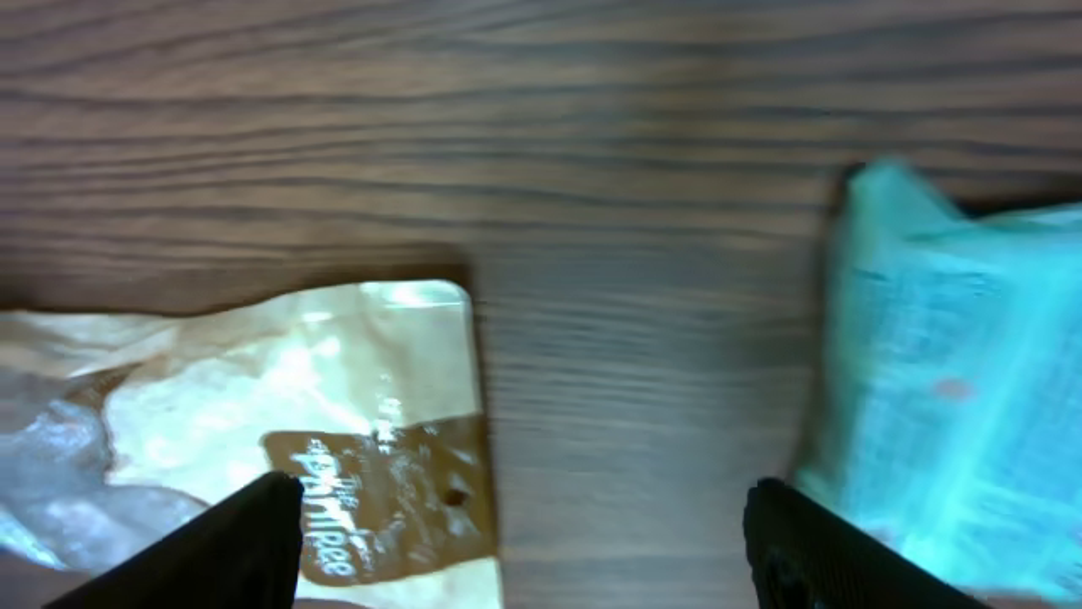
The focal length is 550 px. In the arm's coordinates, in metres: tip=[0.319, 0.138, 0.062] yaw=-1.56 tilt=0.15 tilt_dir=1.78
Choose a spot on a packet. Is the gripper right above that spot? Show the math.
Packet: at (313, 383)
Going straight down, the gripper lands at: (573, 321)
Error right in the picture ≈ -0.080 m
Error up in the picture ≈ -0.026 m
Picture right, in the arm's axes = (cos(yaw), sin(yaw)) = (cos(-1.56), sin(-1.56)) = (0.011, -1.000)
Picture up, in the arm's axes = (-sin(yaw), cos(yaw)) = (1.000, 0.011)
Move = error right × picture right + error up × picture up = -0.080 × (0.011, -1.000) + (-0.026) × (1.000, 0.011) = (-0.027, 0.080) m
Goal = tip + move = (0.319, 0.138) + (-0.027, 0.080) = (0.292, 0.218) m
Distance to move = √((-0.027)² + 0.080²) = 0.084 m
Lined up (within 0.02 m)? 0.084 ≥ 0.02, so no
